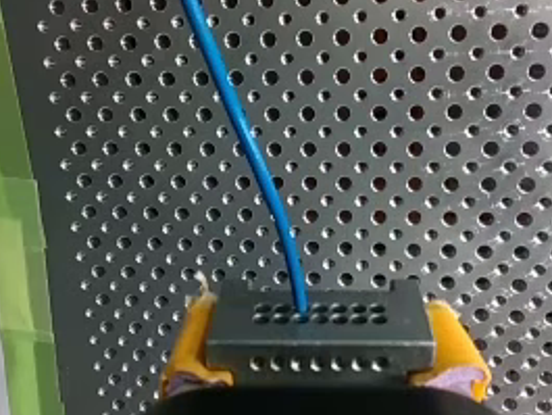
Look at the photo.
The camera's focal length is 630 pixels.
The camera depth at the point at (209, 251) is 0.391 m.
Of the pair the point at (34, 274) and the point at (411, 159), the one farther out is the point at (34, 274).
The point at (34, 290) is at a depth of 0.427 m.
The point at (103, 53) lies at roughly 0.367 m from the camera.
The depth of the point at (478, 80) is 0.329 m.
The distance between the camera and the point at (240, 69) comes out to 0.353 m.
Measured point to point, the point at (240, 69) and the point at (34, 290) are 0.207 m apart.
